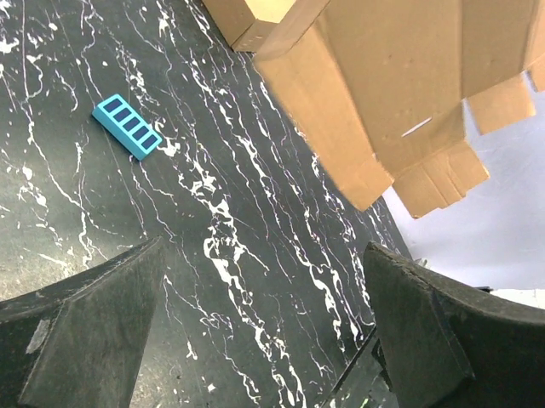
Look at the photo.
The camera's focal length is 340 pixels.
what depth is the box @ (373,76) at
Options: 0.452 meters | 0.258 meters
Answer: 0.258 meters
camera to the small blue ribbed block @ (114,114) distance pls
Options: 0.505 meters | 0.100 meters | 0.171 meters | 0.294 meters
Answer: 0.294 meters
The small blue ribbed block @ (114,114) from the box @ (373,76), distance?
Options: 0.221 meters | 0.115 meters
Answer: 0.221 meters
